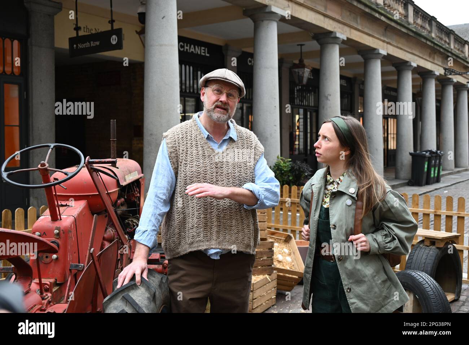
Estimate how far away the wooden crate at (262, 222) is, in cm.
566.0
